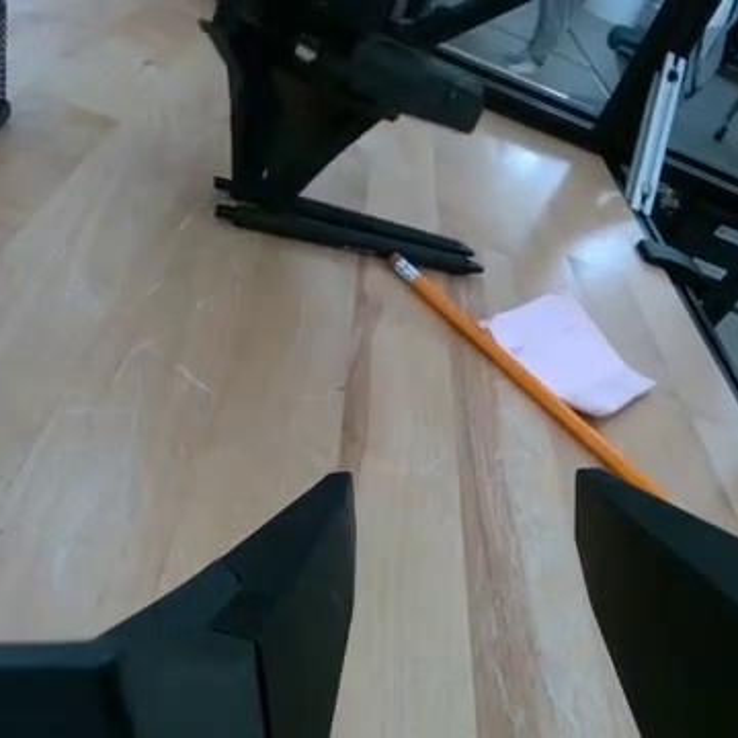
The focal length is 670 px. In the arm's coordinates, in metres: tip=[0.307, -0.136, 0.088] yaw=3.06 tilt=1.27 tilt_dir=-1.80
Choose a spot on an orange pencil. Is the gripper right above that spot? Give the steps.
Orange pencil: at (595, 443)
Where the gripper would land: (288, 721)
Offset right in the image ≈ 0.118 m
Offset up in the image ≈ 0.132 m
Image right, in the arm's axes = (cos(yaw), sin(yaw)) = (cos(3.06), sin(3.06)) = (-0.997, 0.082)
Image up, in the arm's axes = (-sin(yaw), cos(yaw)) = (-0.082, -0.997)
Move = offset right * image right + offset up * image up = 0.118 * (-0.997, 0.082) + 0.132 * (-0.082, -0.997) = (-0.128, -0.122) m
Target = tip + move = (0.307, -0.136) + (-0.128, -0.122) = (0.179, -0.258) m
Distance to move = sqrt((-0.128)^2 + (-0.122)^2) = 0.177 m
Lined up (within 0.02 m)? 0.177 >= 0.02, so no
